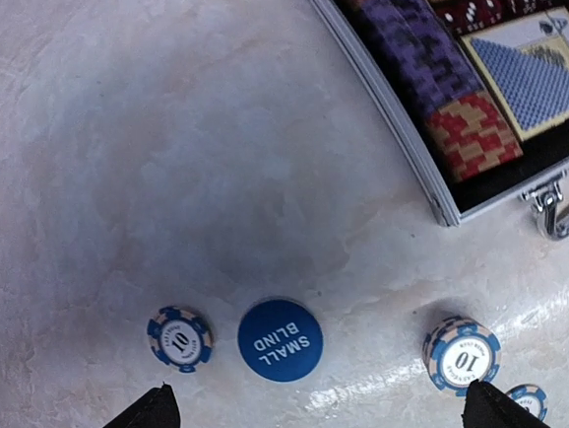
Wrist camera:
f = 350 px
To line up with the gripper, the blue round button must be moved to the right in this image.
direction to move the blue round button to reach the blue chip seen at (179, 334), left or right: left
